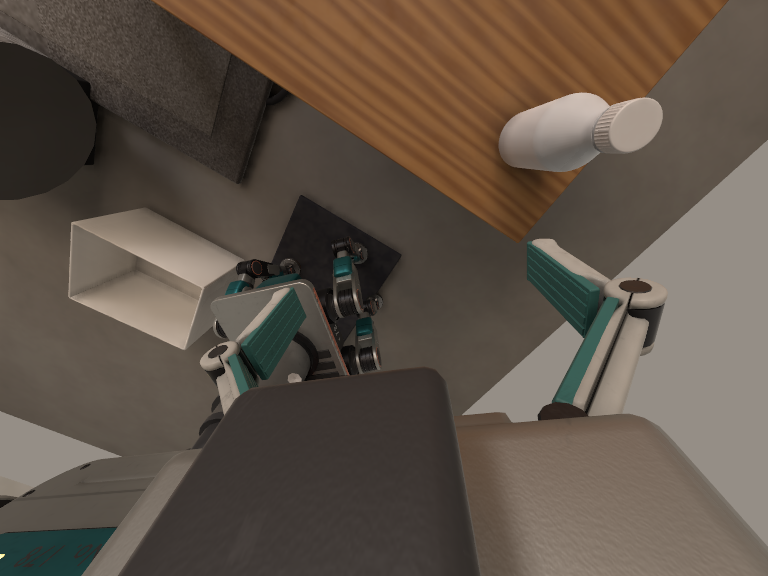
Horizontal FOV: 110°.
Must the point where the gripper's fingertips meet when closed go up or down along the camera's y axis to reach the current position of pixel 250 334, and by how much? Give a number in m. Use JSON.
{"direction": "down", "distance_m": 0.027}

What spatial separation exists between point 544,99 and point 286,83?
0.985 ft

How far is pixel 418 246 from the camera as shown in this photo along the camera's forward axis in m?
1.199

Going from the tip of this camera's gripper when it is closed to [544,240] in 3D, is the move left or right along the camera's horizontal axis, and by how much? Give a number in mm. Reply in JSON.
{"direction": "right", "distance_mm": 73}

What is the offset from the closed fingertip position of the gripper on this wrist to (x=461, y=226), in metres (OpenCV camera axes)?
(0.314, -0.257, 0.975)

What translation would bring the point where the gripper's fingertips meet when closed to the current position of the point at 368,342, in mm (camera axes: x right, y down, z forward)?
(-67, 192, 764)

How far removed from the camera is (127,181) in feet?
3.823

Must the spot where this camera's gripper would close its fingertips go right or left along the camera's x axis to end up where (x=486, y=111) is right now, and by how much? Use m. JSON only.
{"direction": "right", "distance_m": 0.107}

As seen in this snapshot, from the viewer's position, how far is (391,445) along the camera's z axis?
2.7cm

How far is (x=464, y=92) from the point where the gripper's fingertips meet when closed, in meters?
0.274

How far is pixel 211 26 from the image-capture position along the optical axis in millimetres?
303

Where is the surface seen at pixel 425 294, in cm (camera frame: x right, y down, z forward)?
(19.9, 3.1, 130.0)

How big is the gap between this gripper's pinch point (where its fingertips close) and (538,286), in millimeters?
75

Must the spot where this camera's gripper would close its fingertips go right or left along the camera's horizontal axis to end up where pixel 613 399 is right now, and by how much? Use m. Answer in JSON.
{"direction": "right", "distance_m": 0.047}

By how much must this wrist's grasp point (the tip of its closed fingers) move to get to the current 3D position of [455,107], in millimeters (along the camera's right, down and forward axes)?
(71, -209, 147)

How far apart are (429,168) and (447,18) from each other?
145 millimetres

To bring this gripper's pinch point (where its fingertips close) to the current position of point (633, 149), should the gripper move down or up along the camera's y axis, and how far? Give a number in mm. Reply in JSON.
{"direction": "up", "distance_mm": 85}

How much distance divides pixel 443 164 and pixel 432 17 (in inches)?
5.65

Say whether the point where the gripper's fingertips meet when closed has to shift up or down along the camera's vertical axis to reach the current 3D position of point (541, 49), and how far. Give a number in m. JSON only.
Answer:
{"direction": "up", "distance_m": 0.253}

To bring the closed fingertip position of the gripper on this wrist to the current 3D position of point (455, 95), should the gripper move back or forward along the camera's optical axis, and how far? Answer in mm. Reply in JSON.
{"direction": "forward", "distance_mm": 142}
